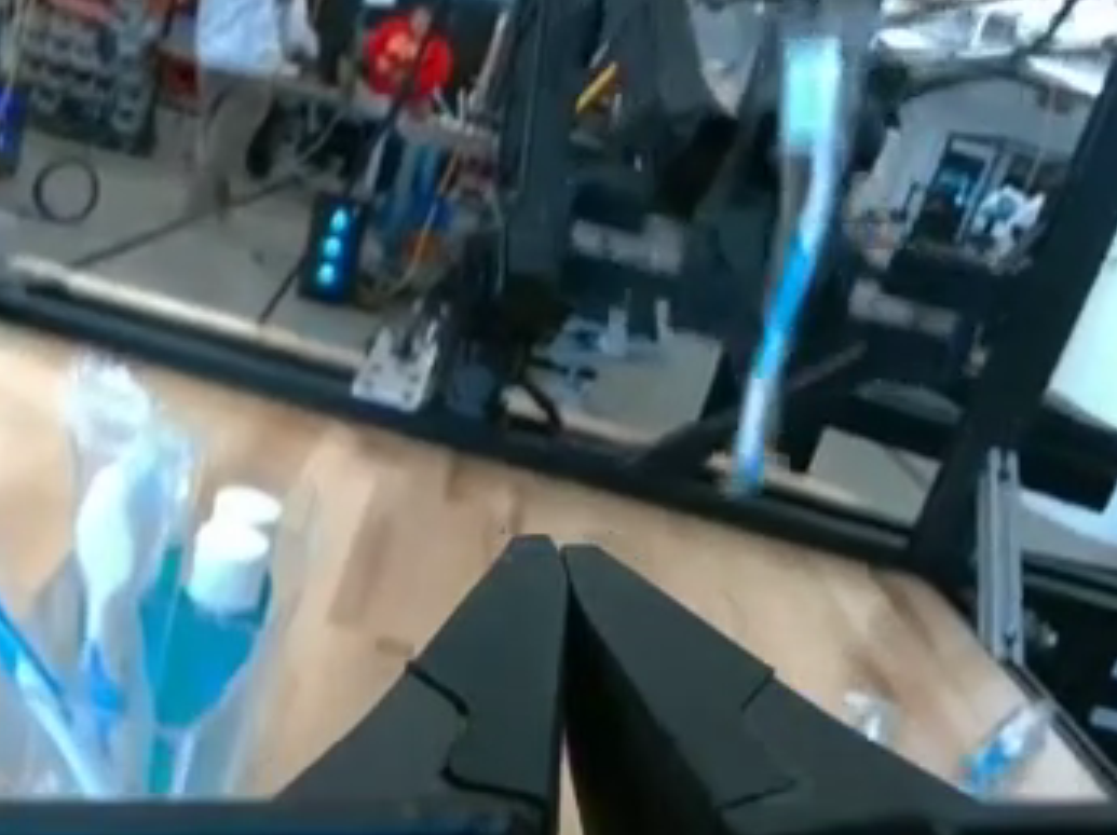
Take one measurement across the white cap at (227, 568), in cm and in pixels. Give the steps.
True span ~ 2.9 cm
Edge pixels: (220, 614), (235, 521)
Apparent span = sqrt((235 - 220)**2 + (614 - 521)**2) = 94 px
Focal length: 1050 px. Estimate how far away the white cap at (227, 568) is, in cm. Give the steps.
Distance = focal length * true span / apparent span = 1050 * 2.9 / 94 = 32.4 cm
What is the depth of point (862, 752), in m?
0.06
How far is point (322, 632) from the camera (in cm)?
38.2
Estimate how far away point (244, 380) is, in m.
0.56
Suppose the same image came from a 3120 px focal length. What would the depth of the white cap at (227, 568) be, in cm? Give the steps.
Distance = focal length * true span / apparent span = 3120 * 2.9 / 94 = 96.3 cm
